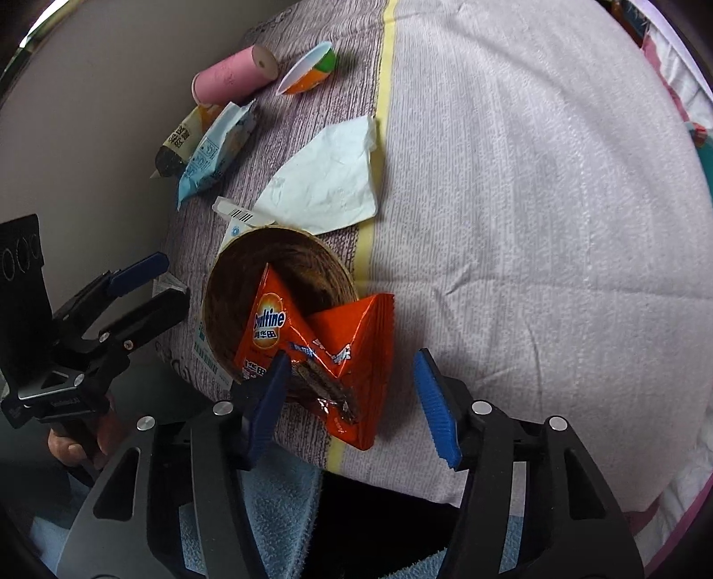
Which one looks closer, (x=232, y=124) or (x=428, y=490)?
(x=428, y=490)

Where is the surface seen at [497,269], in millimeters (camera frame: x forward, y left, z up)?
(122, -72, 9)

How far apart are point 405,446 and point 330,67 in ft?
0.942

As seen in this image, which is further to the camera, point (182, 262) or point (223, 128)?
point (182, 262)

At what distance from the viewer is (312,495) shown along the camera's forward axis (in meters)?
0.145

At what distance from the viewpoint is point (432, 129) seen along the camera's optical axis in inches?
5.75

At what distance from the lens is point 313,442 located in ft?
0.525

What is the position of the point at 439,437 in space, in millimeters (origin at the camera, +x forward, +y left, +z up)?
(77, -29, -49)

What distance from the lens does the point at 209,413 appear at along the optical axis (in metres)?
0.070

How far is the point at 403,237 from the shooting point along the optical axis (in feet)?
0.486

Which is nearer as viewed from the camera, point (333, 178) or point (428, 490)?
point (428, 490)

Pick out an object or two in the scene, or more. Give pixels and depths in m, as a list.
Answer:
- crumpled tissue [325, 178]: 0.167 m
- bed [512, 187]: 0.121 m
- round brown bowl [284, 267]: 0.152 m
- orange snack wrapper [343, 352]: 0.112 m

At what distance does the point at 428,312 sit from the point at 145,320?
143 millimetres

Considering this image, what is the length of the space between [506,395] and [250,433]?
11.4 centimetres

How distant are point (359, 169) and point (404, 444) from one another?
0.161 metres

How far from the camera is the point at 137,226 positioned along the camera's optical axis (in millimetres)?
330

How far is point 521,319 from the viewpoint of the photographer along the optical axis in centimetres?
11.4

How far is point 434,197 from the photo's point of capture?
0.142 metres
